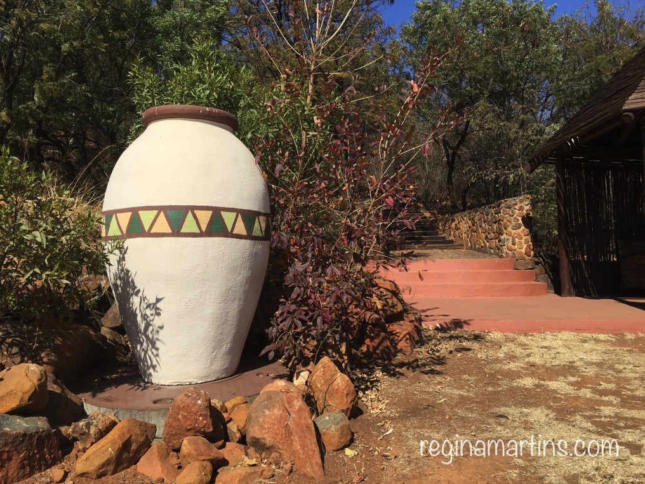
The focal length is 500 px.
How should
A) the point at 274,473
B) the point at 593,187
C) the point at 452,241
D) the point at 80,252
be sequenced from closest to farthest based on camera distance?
1. the point at 274,473
2. the point at 80,252
3. the point at 593,187
4. the point at 452,241

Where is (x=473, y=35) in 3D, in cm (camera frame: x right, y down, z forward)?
(427, -585, 1425)

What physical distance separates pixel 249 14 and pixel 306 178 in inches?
333

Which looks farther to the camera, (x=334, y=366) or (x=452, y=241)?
(x=452, y=241)

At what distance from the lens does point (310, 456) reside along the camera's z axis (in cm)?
270

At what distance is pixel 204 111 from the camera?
12.3ft

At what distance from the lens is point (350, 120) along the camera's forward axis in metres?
3.91

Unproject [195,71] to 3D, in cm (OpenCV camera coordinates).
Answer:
(-120, -162, 478)

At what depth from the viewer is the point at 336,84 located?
4.32 meters

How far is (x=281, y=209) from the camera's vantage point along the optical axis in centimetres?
428

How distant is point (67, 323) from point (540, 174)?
13531 mm

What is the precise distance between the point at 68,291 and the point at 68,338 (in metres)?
0.39

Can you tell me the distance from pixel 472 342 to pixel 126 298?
3.48 meters

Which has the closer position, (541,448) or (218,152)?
(541,448)

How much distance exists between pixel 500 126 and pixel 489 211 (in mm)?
4020

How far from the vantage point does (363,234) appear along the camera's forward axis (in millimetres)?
3672

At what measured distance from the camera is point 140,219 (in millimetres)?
3393

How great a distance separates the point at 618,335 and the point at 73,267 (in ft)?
18.6

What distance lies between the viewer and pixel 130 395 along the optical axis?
3296mm

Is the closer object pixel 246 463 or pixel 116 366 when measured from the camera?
pixel 246 463

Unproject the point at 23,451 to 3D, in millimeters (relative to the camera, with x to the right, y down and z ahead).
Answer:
(-1497, 1046, 2516)

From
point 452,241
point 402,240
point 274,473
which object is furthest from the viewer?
point 452,241

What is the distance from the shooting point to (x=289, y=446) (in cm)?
275
